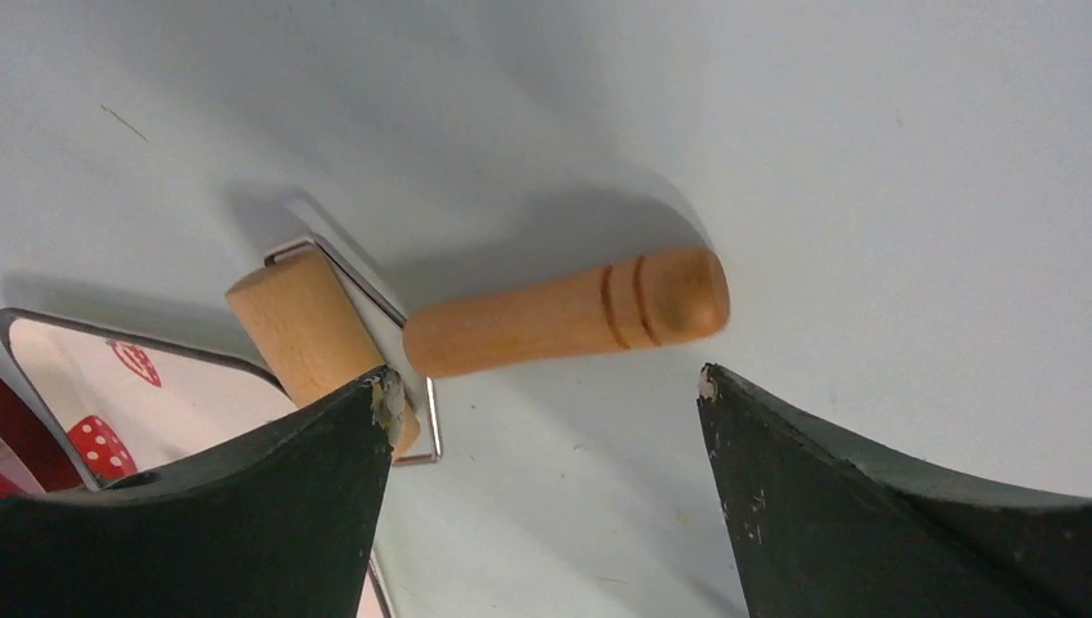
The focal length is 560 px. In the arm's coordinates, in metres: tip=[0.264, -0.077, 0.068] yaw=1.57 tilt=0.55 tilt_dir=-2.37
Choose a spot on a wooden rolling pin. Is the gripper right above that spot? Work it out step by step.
Wooden rolling pin: pixel (639, 303)
Going straight down, the gripper lands at: (584, 325)
Error right in the picture ≈ 0.016 m
Error up in the picture ≈ 0.010 m
Picture right, in the arm's axes = (cos(yaw), sin(yaw)) = (cos(1.57), sin(1.57)) = (0.001, 1.000)
Picture up, in the arm's axes = (-sin(yaw), cos(yaw)) = (-1.000, 0.001)
Move = error right × picture right + error up × picture up = 0.016 × (0.001, 1.000) + 0.010 × (-1.000, 0.001) = (-0.010, 0.016) m
Target = tip + move = (0.264, -0.077) + (-0.010, 0.016) = (0.254, -0.061) m
Length of the move = √((-0.010)² + 0.016²) = 0.019 m
Lined up (within 0.02 m)? 0.019 < 0.02, so yes
